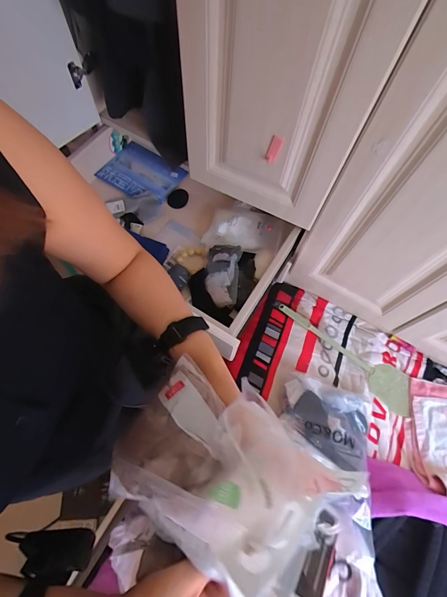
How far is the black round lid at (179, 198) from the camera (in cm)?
96.6
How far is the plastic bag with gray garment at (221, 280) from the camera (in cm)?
81.8
